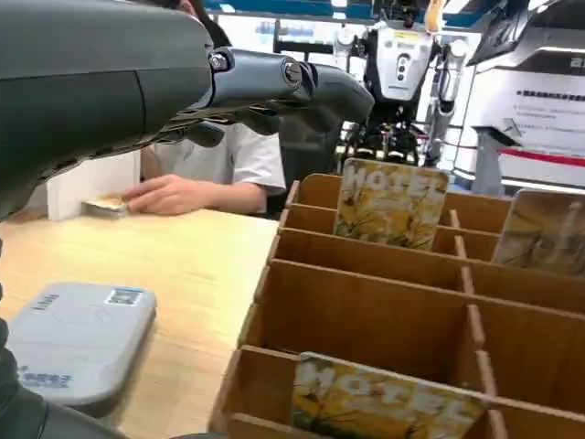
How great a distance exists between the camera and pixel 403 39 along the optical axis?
5.816 feet

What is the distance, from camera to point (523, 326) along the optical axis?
18.5 centimetres

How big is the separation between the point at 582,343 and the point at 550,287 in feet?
0.10

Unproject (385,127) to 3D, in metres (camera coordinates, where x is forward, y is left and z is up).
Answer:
(1.947, -0.450, 0.451)

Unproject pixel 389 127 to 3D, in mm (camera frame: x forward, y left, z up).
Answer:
(1946, -472, 450)

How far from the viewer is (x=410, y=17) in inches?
71.47

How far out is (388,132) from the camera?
1.94m

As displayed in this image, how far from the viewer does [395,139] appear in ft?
6.39

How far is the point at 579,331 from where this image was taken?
0.18 m

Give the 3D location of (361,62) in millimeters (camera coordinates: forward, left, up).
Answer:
(1887, -326, 749)

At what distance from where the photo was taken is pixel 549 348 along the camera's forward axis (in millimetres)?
186

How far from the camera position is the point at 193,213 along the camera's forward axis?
644mm

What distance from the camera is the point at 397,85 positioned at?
1.81 meters
